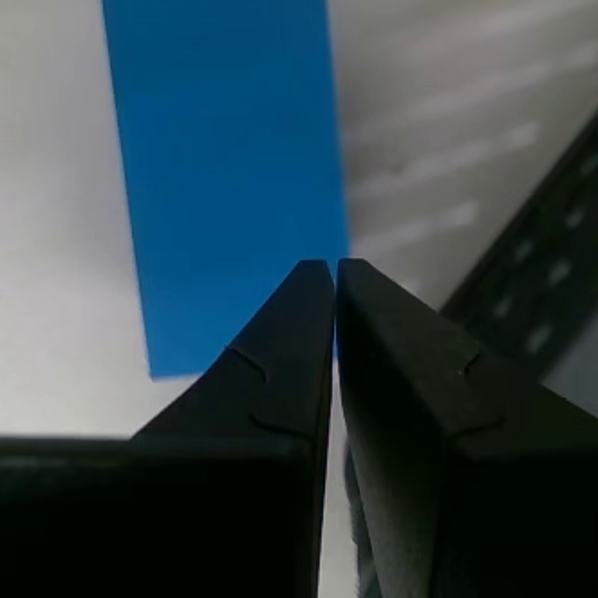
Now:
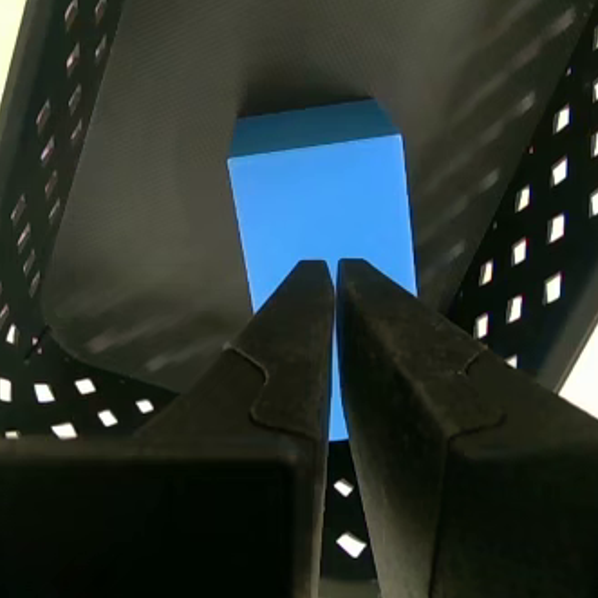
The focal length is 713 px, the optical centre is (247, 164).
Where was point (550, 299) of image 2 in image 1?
moved
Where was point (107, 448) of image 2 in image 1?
on the gripper
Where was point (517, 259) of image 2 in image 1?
moved
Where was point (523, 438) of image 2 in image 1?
on the gripper
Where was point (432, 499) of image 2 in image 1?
on the gripper
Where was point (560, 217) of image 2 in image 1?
moved
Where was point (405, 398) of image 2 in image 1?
on the gripper
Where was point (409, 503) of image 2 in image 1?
on the gripper
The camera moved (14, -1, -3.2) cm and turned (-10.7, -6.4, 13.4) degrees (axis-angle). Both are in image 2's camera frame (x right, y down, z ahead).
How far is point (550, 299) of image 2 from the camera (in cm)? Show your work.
Same point in image 1: it moved, so can't triangulate
Depth by eye ≈ 17.0 cm
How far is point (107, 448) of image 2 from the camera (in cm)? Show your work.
Same point in image 1: it moves with the camera, so can't triangulate
Depth by eye ≈ 3.4 cm
